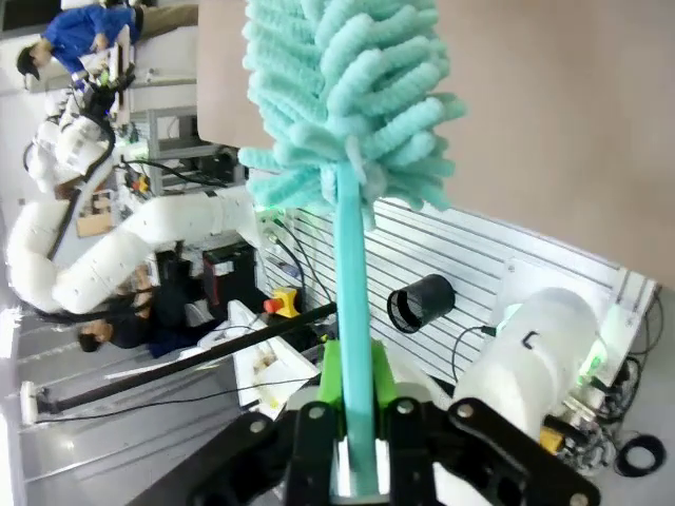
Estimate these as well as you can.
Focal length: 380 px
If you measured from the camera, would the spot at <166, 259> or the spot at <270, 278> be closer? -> spot at <270, 278>
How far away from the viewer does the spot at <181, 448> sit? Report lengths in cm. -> 291
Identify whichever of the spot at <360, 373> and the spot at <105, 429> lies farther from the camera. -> spot at <105, 429>
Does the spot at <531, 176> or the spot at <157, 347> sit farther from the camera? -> spot at <157, 347>
